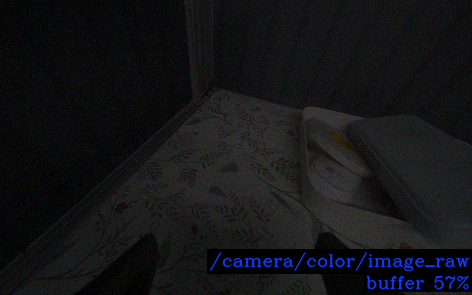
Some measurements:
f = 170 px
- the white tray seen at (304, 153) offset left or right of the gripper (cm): right 9.4
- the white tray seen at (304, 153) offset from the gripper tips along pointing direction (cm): 13.5
